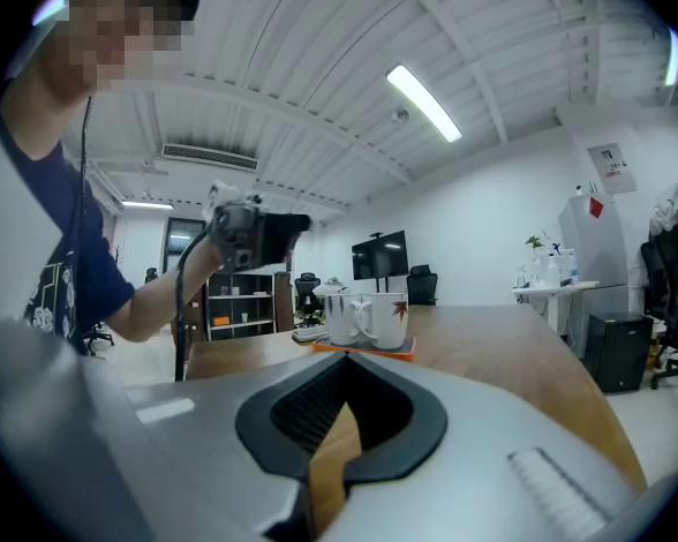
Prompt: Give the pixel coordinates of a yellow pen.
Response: Not found

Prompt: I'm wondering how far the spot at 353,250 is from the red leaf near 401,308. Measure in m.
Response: About 3.37m

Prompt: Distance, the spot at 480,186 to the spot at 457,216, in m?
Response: About 0.57m

